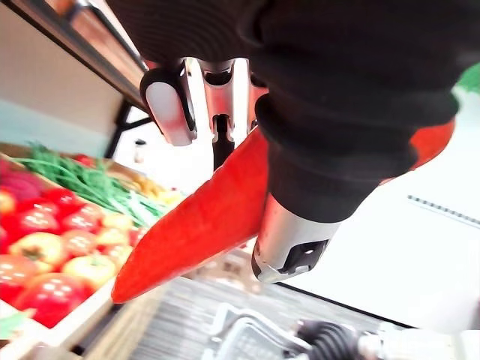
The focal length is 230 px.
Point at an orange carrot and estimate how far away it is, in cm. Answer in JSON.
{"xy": [202, 217], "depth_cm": 10.9}
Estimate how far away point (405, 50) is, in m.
0.04
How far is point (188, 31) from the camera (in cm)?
7.1
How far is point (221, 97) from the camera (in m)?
0.14
